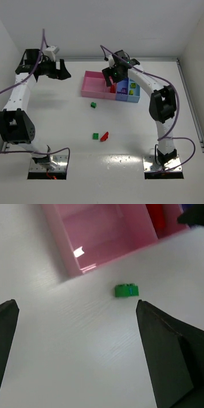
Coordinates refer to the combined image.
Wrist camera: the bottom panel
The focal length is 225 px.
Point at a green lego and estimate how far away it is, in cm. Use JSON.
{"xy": [127, 290], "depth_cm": 39.7}
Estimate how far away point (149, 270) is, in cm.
45.1
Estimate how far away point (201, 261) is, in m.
0.500
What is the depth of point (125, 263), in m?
0.434
